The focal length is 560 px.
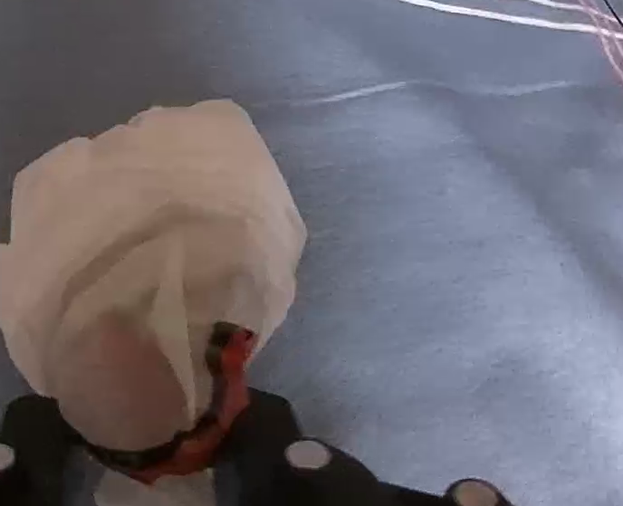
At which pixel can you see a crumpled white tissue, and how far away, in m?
[149,213], 0.089 m

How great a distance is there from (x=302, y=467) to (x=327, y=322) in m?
0.061

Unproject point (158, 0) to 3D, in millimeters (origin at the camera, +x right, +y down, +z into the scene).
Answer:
(-46, -82, 162)

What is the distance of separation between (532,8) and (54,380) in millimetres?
247

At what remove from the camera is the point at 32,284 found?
0.085m

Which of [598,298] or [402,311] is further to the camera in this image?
[598,298]

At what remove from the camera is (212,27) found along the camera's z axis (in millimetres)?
164

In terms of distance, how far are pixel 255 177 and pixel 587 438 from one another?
137 millimetres

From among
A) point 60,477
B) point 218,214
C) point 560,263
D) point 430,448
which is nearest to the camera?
point 60,477

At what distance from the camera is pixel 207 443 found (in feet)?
0.295

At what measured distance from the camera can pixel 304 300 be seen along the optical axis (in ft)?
0.465

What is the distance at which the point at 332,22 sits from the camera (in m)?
0.181

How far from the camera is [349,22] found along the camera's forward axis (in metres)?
0.184

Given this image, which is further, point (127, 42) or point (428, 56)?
point (428, 56)

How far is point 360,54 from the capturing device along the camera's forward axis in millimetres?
179

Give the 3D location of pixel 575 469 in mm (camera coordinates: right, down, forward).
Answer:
(87, 66, 152)

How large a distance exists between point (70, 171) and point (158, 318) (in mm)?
34

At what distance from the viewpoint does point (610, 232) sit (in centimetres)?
19.1
